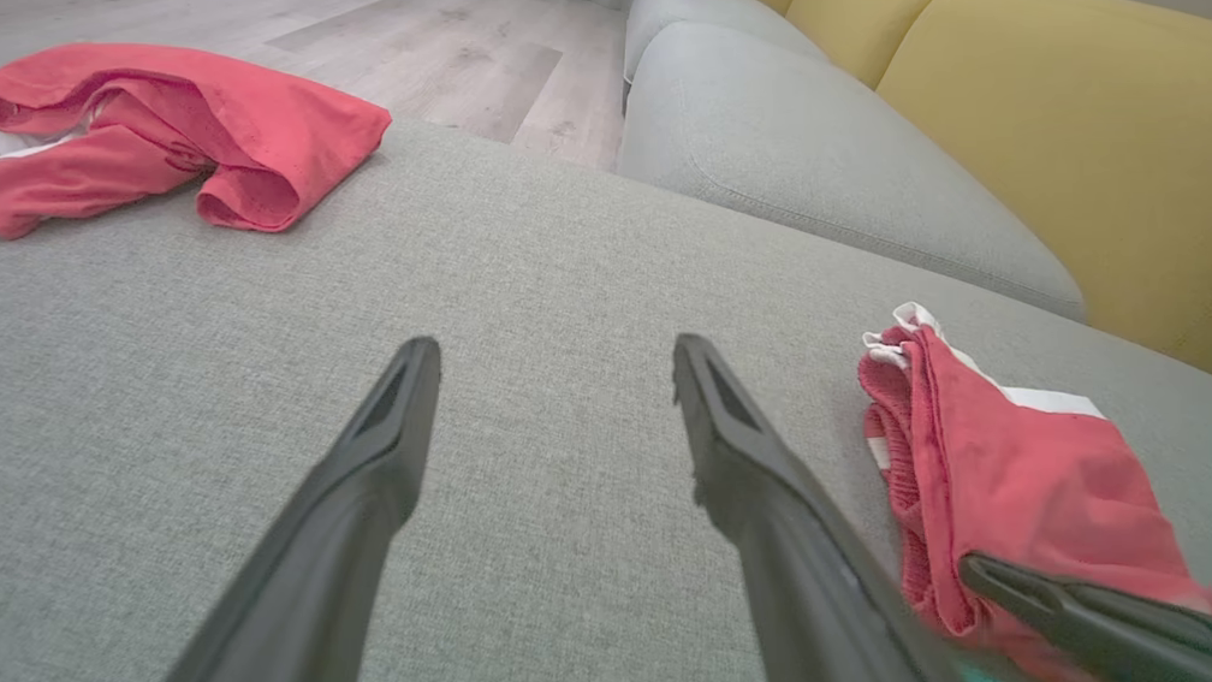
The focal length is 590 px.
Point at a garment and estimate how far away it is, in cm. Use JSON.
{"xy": [140, 116], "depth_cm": 29.7}
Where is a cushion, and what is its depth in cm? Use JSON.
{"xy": [760, 131], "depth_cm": 77.7}
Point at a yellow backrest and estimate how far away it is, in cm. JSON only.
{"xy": [1128, 113], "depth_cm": 77.2}
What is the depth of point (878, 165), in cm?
77.5
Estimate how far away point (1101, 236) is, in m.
0.757
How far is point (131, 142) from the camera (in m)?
0.288
